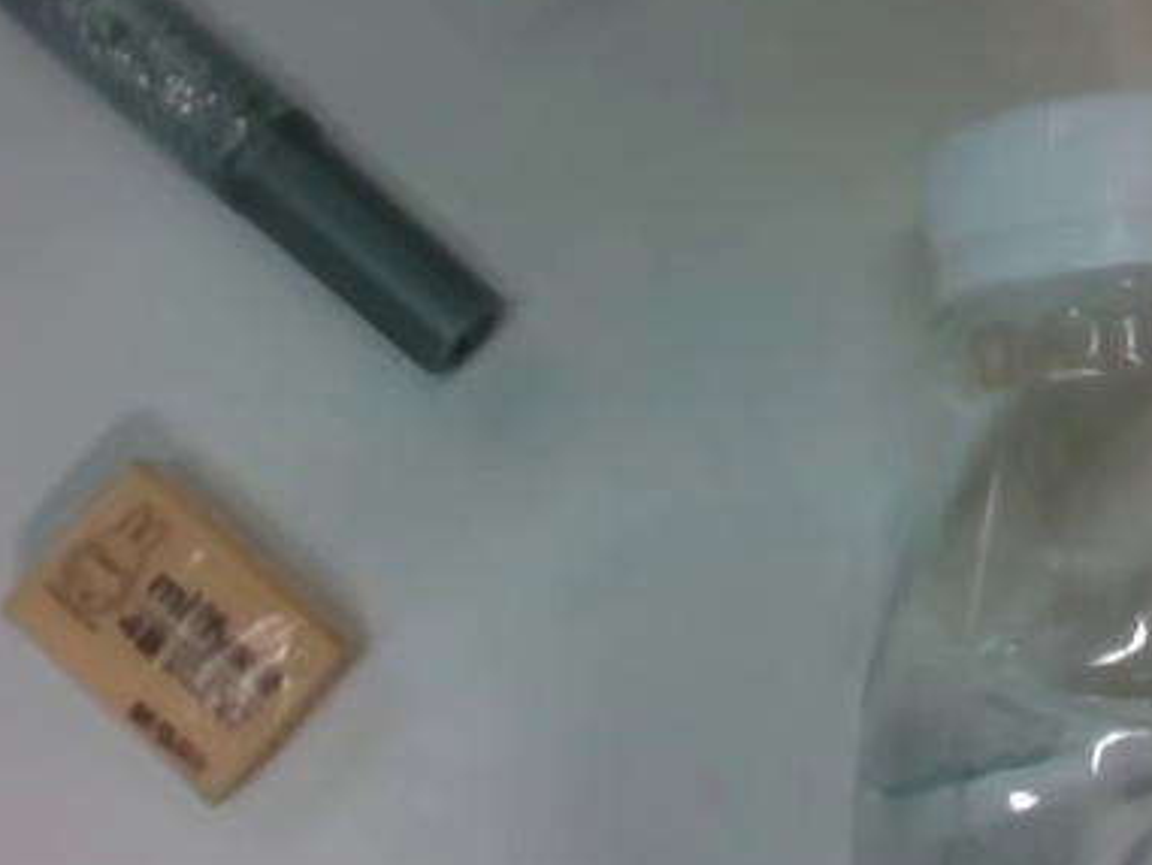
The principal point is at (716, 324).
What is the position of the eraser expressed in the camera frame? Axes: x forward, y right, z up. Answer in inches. (7.8, -2.4, -1.2)
